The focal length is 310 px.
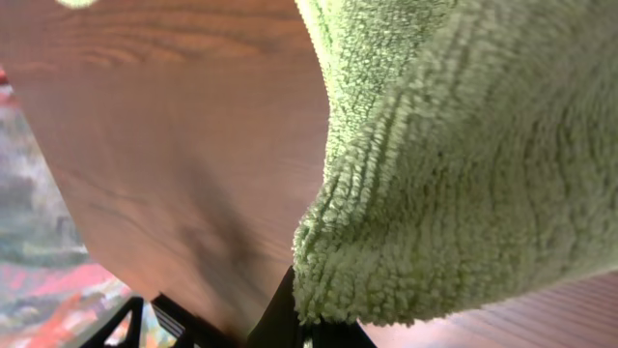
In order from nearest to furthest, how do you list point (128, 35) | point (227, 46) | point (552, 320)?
1. point (552, 320)
2. point (227, 46)
3. point (128, 35)

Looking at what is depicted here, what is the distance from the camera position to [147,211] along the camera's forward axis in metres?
0.437

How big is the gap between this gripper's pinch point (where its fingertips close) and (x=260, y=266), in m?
0.237

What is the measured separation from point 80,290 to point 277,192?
1.064 meters

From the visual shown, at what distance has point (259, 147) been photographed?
25.0 cm

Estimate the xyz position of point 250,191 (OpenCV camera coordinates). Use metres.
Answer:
(-0.050, 0.017, 0.281)

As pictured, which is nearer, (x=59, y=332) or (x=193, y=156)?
(x=193, y=156)

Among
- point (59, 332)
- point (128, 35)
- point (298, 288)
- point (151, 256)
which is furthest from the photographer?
point (59, 332)

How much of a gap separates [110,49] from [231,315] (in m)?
0.345

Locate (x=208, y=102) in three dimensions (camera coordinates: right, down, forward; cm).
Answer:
(-8.3, -5.9, 26.6)

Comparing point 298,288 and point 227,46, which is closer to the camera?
point 298,288

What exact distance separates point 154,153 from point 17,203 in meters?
0.777

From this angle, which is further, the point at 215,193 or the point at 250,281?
the point at 250,281

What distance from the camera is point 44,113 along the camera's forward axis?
0.537 meters

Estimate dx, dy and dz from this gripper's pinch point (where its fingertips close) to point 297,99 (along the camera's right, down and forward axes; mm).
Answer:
(-5, -84, 115)

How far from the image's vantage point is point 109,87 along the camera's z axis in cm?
35.9

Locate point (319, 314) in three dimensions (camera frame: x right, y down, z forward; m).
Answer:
(0.003, 0.029, 0.063)

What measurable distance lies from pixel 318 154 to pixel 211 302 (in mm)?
318

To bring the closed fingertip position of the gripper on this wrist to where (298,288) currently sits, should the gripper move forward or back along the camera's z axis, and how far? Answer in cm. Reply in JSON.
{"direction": "back", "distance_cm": 2.1}

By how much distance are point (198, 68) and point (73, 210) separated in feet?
2.051

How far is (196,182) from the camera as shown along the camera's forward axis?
32.8cm

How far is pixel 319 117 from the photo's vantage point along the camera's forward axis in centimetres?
20.5

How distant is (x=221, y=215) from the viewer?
0.325 metres

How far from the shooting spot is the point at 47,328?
0.949m

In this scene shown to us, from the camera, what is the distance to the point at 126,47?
1.007 feet

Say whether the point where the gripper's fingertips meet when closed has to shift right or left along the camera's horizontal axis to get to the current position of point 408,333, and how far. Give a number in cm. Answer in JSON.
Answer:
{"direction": "right", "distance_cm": 7.7}

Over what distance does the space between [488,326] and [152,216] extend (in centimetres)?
40.6
